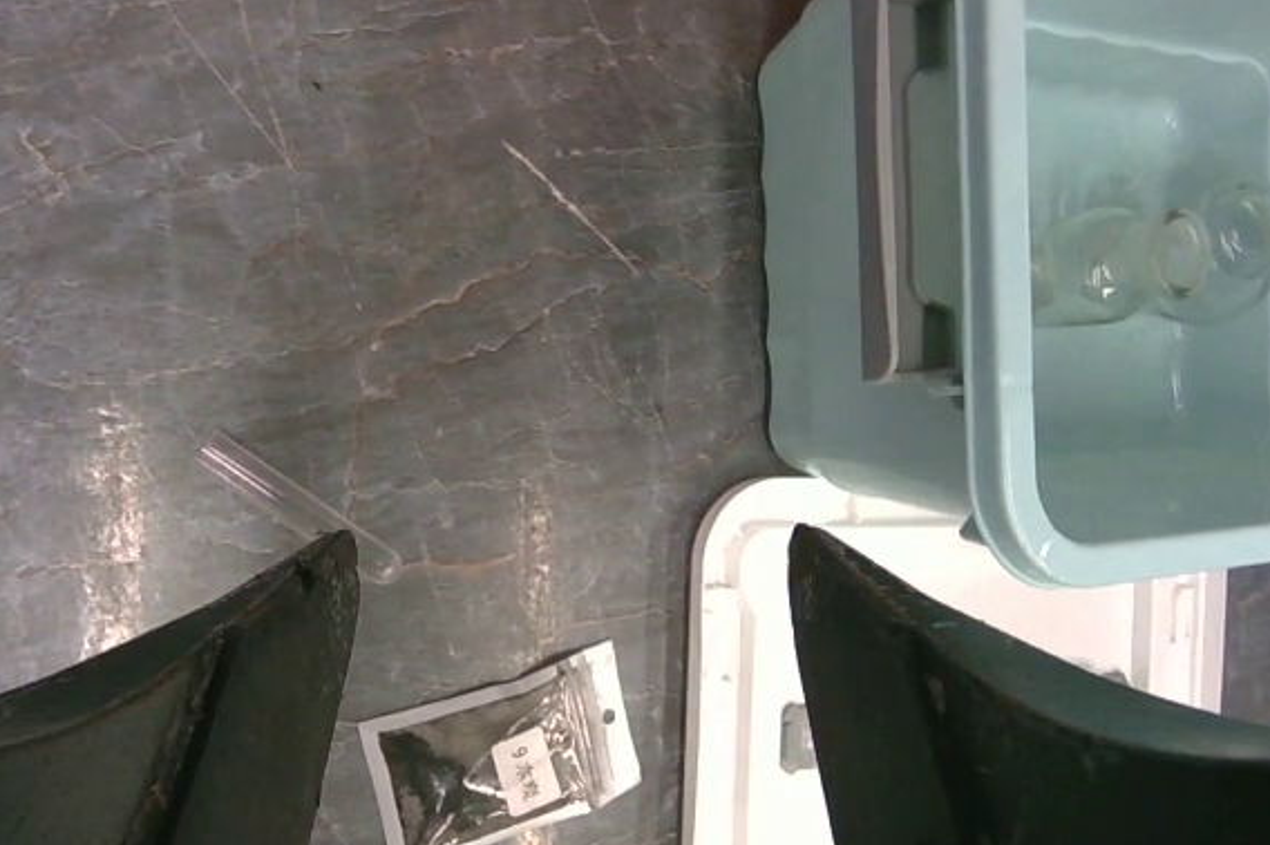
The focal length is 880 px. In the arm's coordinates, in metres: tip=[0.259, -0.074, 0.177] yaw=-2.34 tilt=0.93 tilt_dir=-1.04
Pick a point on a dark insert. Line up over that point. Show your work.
Dark insert: at (432, 785)
Going straight down, the gripper lands at: (412, 505)
Gap right in the picture ≈ 0.007 m
Gap up in the picture ≈ -0.099 m
Picture right, in the arm's axes = (cos(yaw), sin(yaw)) = (cos(-2.34), sin(-2.34)) = (-0.696, -0.718)
Picture up, in the arm's axes = (-sin(yaw), cos(yaw)) = (0.718, -0.696)
Move = gap right * picture right + gap up * picture up = 0.007 * (-0.696, -0.718) + (-0.099) * (0.718, -0.696) = (-0.076, 0.064) m
Goal = tip + move = (0.259, -0.074) + (-0.076, 0.064) = (0.183, -0.010) m
Distance to move = sqrt((-0.076)^2 + 0.064^2) = 0.099 m
Lined up to begin with (within 0.02 m)? 0.099 >= 0.02, so no
